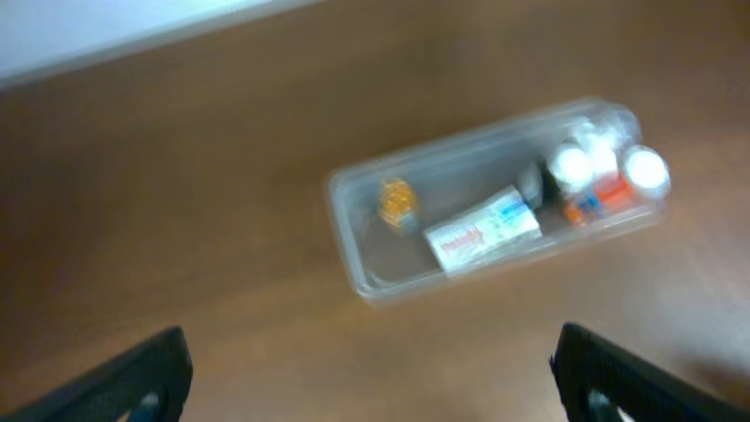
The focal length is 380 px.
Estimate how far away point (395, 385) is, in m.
0.428
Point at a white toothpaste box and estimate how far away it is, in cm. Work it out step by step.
Location: (498, 223)
Edges: (436, 256), (530, 209)
Apparent size = sqrt((530 - 436)**2 + (256 - 209)**2) = 105 px
True size ~ 12.5 cm
Distance = focal length * true size / apparent size = 380 * 12.5 / 105 = 45.2 cm
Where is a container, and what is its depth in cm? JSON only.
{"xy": [462, 168], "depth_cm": 43.4}
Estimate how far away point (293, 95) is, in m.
0.554
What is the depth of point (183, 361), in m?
0.093
